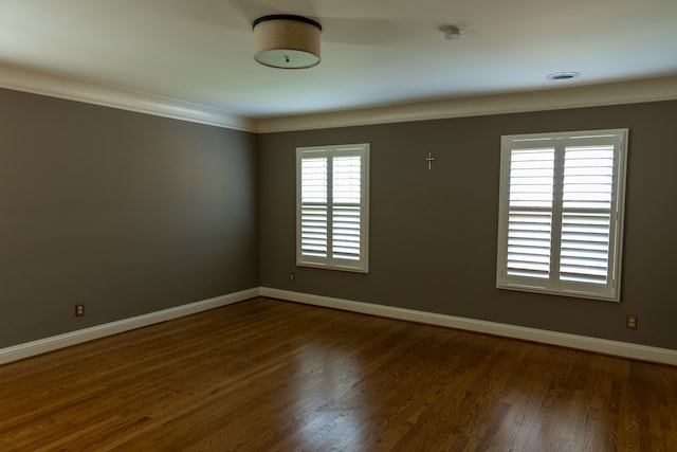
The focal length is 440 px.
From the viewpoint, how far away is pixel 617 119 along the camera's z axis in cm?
386

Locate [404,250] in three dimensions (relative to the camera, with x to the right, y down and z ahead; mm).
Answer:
(765, 281, 5059)

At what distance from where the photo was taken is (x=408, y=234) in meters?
5.02

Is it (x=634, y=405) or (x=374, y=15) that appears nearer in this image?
(x=374, y=15)

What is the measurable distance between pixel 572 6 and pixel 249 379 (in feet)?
10.6

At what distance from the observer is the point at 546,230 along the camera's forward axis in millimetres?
4148

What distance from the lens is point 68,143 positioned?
401cm

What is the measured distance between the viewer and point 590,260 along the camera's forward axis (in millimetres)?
3984

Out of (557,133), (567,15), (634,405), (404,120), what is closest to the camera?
(567,15)

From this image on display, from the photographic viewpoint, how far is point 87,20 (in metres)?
2.58

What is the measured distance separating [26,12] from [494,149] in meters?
3.90

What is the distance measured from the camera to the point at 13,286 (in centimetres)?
371

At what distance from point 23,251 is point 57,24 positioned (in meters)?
2.07

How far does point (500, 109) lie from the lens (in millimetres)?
4371

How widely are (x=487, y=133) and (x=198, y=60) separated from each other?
2.85 meters

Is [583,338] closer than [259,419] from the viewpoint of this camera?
No

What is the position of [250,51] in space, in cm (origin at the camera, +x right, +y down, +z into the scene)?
(-63, -124, 310)

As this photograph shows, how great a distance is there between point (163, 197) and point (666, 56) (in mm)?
4708

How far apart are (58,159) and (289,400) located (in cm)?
298

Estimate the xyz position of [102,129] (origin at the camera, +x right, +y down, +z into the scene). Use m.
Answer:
(-2.30, -0.94, 4.26)

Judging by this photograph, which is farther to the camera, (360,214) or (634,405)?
(360,214)

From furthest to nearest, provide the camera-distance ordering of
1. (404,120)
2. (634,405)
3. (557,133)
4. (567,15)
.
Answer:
(404,120) > (557,133) > (634,405) > (567,15)

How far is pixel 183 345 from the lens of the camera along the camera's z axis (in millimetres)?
4160
